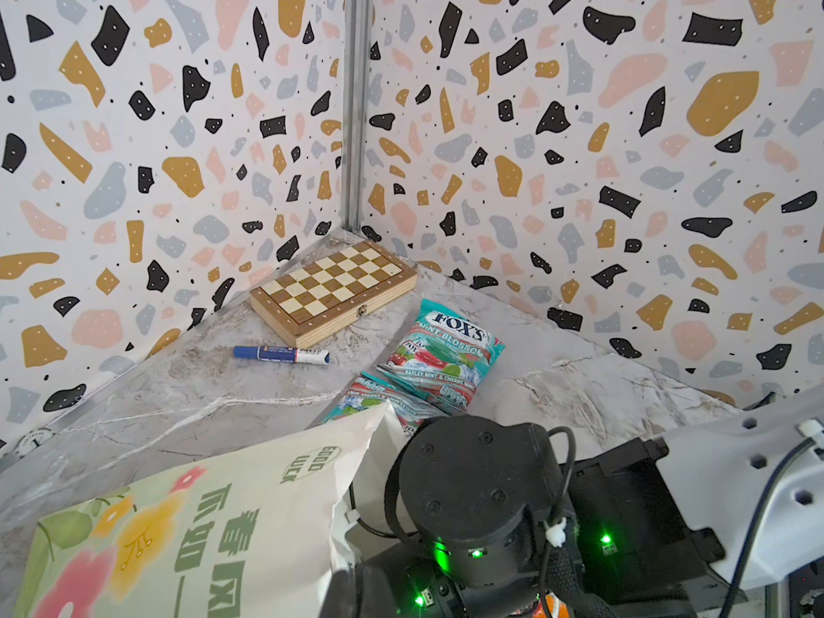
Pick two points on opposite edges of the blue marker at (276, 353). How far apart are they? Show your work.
Physical span ~ 13.3 cm
Endpoints: (232, 351), (330, 357)
Span in the image = sqrt((330 - 232)**2 + (357 - 351)**2) = 98 px
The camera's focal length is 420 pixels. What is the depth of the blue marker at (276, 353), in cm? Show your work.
Depth = focal length * physical span / span in the image = 420 * 13.3 / 98 = 57.0 cm
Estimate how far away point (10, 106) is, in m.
0.362
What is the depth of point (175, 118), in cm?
48.5
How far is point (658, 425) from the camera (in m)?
0.554
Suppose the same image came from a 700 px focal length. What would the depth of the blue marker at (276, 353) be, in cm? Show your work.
Depth = focal length * physical span / span in the image = 700 * 13.3 / 98 = 95.0 cm
